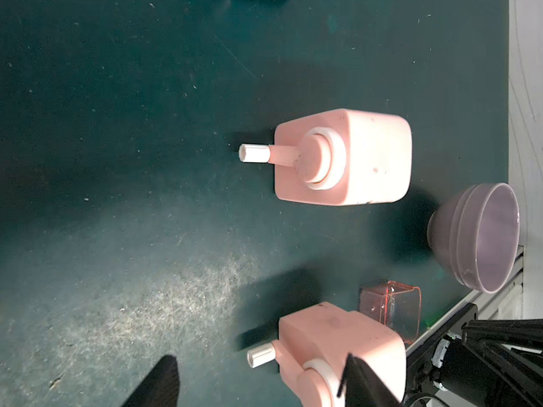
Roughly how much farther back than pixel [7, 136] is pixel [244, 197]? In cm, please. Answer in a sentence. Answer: The depth offset of pixel [244, 197] relative to pixel [7, 136] is 7.7cm.
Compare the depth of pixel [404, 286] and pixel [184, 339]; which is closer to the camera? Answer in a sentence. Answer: Of pixel [404, 286] and pixel [184, 339], the lower depth value goes to pixel [184, 339].
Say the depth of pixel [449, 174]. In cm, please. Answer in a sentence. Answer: Seen from the camera, pixel [449, 174] lies at a depth of 38.5cm.
